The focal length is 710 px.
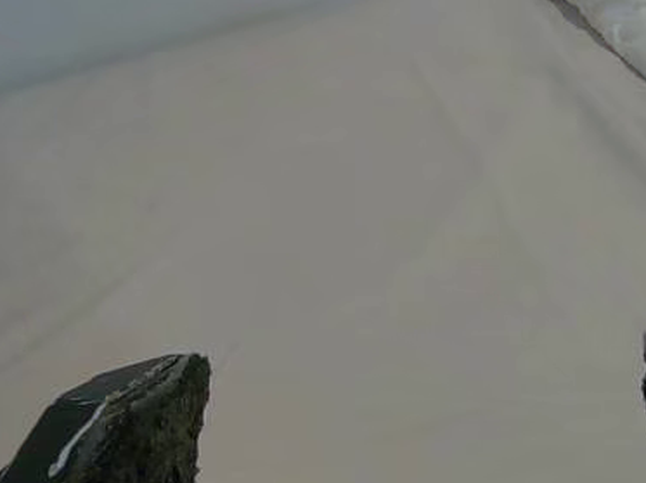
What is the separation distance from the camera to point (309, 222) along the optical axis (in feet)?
1.89

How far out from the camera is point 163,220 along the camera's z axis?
62.0cm

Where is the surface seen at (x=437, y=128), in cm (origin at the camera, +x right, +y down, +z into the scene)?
(10.3, -9.9, 64.0)

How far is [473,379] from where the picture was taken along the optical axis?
0.43 m

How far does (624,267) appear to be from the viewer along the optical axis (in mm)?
474

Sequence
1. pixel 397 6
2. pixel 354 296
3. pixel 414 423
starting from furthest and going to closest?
pixel 397 6, pixel 354 296, pixel 414 423

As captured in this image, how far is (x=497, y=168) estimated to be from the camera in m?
0.58

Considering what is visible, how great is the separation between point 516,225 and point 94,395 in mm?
478

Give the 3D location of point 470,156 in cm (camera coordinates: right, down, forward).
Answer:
(12.4, -7.0, 59.9)

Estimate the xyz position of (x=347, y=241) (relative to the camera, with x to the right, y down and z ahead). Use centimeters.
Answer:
(1.9, 0.1, 55.1)

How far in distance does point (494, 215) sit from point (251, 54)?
1.312 ft

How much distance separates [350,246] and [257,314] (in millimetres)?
90

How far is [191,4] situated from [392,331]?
0.55 m

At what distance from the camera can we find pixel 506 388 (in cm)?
42.2

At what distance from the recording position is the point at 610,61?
65.6 cm

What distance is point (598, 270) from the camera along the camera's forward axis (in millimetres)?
477

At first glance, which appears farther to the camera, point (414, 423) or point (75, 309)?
point (75, 309)

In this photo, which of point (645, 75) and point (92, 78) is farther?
point (92, 78)

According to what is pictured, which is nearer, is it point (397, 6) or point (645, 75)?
point (645, 75)

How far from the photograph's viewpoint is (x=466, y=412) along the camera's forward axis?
41.5cm

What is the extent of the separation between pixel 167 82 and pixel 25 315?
35.5 centimetres

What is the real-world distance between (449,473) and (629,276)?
0.626ft

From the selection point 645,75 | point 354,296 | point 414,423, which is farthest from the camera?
point 645,75
